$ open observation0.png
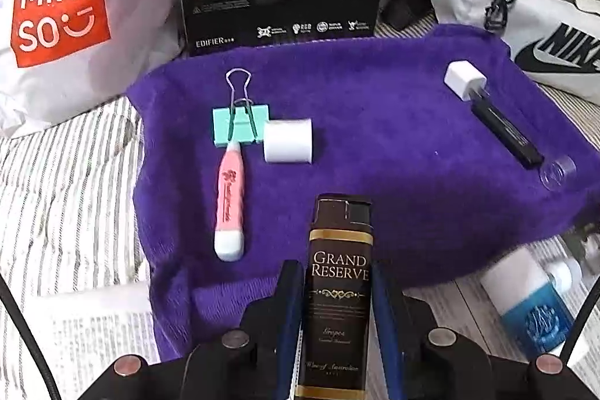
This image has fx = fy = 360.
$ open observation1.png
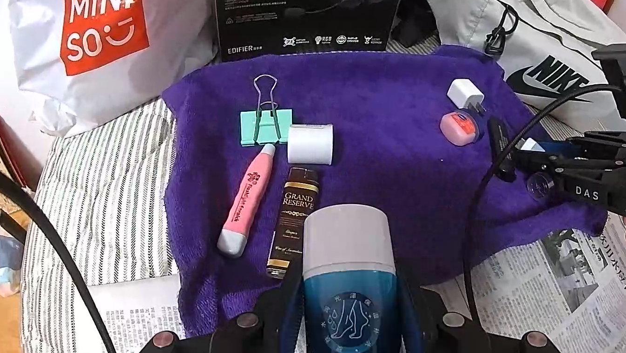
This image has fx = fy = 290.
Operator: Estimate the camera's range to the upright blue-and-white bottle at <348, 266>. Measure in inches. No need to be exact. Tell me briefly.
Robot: Estimated at 4 in.
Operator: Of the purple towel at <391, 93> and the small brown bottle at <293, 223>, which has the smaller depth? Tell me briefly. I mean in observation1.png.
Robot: The small brown bottle is nearer.
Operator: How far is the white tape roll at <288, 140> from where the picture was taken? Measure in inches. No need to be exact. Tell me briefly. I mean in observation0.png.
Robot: I'd say 9 in.
